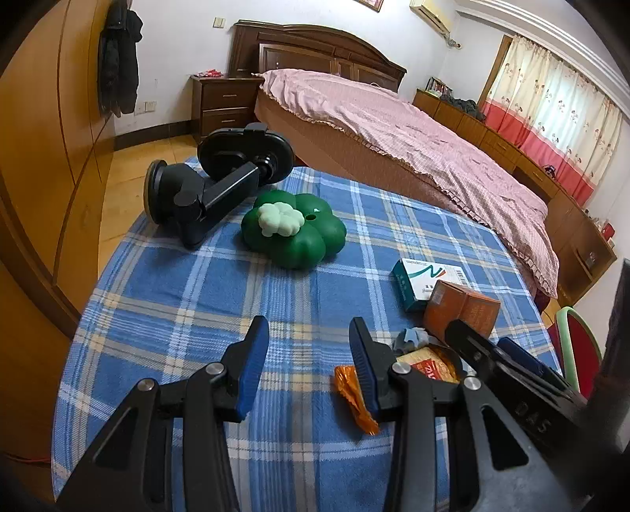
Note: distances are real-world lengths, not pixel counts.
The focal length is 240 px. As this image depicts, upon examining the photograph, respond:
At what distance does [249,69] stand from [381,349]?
6.902 ft

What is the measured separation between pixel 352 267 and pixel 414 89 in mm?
3611

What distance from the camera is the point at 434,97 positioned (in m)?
2.426

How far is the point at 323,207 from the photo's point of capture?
0.235 metres

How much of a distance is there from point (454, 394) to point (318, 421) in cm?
9.5

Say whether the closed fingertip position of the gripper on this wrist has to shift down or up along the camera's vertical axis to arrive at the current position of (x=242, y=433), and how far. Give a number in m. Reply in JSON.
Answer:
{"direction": "down", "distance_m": 0.068}

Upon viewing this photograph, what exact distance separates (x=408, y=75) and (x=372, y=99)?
5.168 feet

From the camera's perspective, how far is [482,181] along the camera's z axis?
0.865 meters

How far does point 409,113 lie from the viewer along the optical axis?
5.683ft

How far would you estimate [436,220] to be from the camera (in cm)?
33.0

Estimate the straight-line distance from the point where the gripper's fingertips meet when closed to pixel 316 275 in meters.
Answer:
0.081

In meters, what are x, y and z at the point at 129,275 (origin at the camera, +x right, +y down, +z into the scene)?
(-0.152, 0.012, 0.159)

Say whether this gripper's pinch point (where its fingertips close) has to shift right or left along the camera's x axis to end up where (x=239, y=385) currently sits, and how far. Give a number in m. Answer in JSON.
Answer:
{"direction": "left", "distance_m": 0.024}

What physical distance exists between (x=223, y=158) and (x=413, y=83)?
3522 mm

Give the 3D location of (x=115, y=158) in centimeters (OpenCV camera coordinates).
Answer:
(-142.2, -74.0, 119.9)

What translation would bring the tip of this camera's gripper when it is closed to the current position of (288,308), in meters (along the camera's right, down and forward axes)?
(-0.017, 0.001, 0.049)

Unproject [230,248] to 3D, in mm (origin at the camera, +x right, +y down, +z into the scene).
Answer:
(-72, -11, 206)

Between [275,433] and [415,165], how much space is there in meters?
0.907

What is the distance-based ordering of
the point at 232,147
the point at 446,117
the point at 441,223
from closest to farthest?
1. the point at 232,147
2. the point at 441,223
3. the point at 446,117

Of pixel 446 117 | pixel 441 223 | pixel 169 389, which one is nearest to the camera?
pixel 169 389

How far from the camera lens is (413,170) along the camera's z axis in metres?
0.780

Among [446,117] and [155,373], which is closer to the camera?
[155,373]

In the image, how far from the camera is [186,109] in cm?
141.7

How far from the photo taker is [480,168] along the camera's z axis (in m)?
1.031

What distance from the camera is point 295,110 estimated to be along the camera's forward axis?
113.4 cm

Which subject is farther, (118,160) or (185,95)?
(185,95)

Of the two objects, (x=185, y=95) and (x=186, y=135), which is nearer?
(x=185, y=95)
